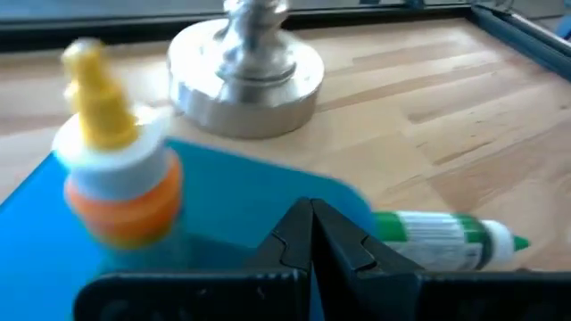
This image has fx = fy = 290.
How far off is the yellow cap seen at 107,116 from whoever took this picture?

approx. 71 mm

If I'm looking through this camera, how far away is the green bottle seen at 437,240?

approx. 160 mm

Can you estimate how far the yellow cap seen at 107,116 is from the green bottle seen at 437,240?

approx. 165 mm

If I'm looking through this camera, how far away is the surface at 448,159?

approx. 260 mm

